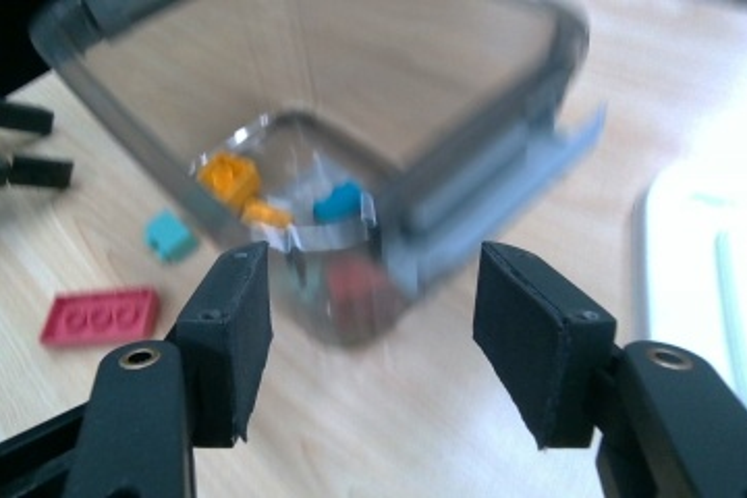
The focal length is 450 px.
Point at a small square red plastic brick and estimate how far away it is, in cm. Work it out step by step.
Location: (98, 316)
Edge pixels: (47, 321), (157, 312)
Span in pixels = sqrt((157 - 47)^2 + (321 - 312)^2) = 110 px
True span: about 6.6 cm
Distance = focal length * true span / span in pixels = 450 * 6.6 / 110 = 27.0 cm
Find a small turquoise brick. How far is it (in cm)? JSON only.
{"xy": [171, 241], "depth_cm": 28.2}
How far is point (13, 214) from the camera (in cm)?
33.8
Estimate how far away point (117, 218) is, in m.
0.32
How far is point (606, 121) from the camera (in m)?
0.31
